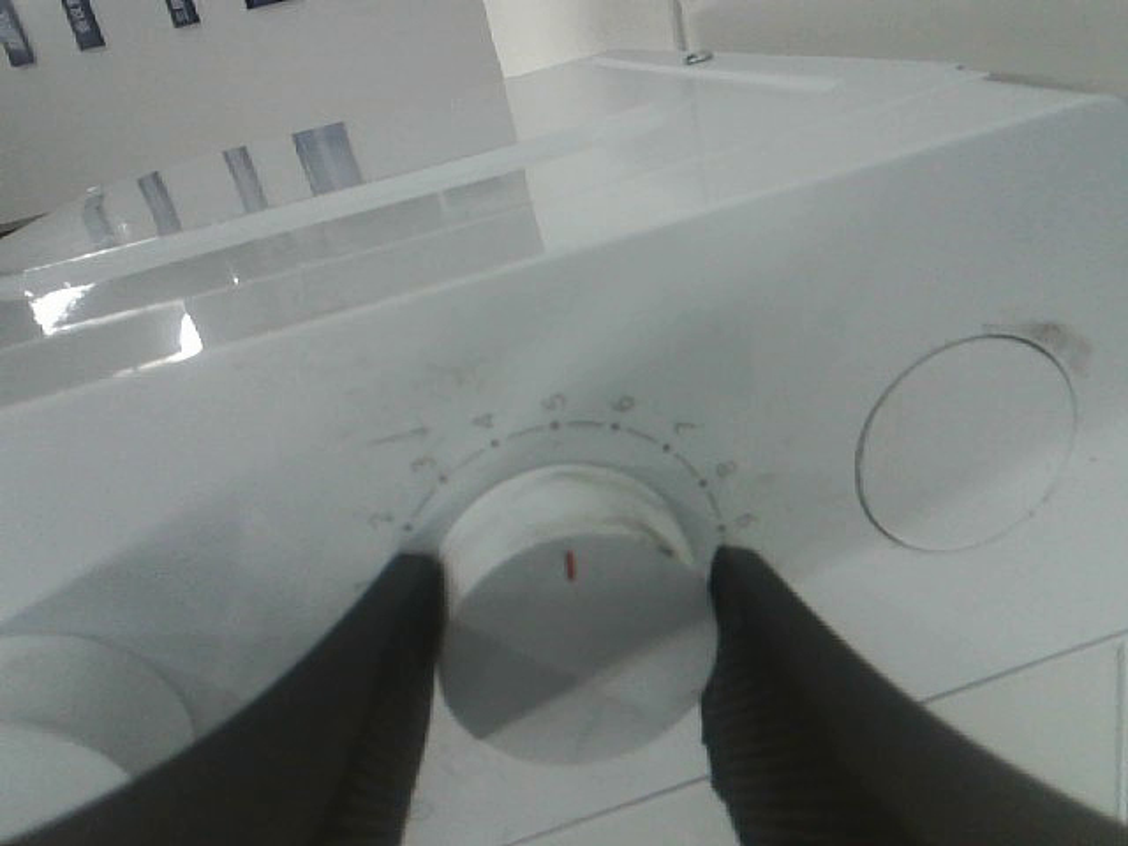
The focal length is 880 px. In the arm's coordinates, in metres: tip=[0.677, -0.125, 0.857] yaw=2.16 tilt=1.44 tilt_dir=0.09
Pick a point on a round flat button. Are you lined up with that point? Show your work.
Round flat button: pixel (968, 443)
Where the gripper would land, going straight down: (565, 618)
Offset right in the picture ≈ -0.007 m (measured parallel to the ground, though from here the point appears right of the landing spot)
Offset up in the picture ≈ -0.006 m (measured parallel to the ground, though from here the point appears above the landing spot)
Picture right, in the arm's axes = (cos(yaw), sin(yaw)) = (cos(2.16), sin(2.16)) = (-0.556, 0.831)
Picture up, in the arm's axes = (-sin(yaw), cos(yaw)) = (-0.831, -0.556)
Move = offset right · picture right + offset up · picture up = -0.007 · (-0.556, 0.831) + (-0.006) · (-0.831, -0.556) = (0.009, -0.002) m
New position = tip + move = (0.677, -0.125) + (0.009, -0.002) = (0.686, -0.127) m
Length of the move = √(0.009² + (-0.002)²) = 0.009 m
Lined up (within 0.02 m)? 0.009 < 0.02, so yes
